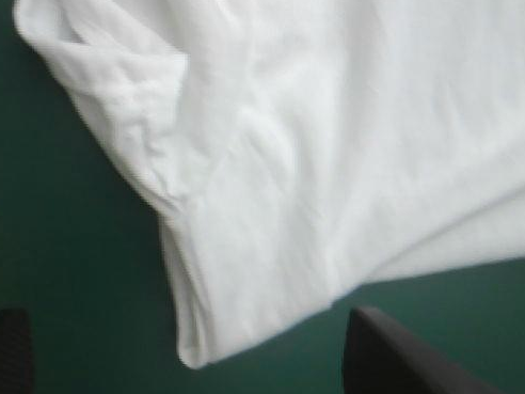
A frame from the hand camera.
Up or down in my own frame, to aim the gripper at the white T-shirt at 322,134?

Move up.

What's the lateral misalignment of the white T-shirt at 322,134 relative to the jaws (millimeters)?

Around 58 millimeters right.

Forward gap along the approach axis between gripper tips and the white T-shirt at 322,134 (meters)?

0.122 meters.

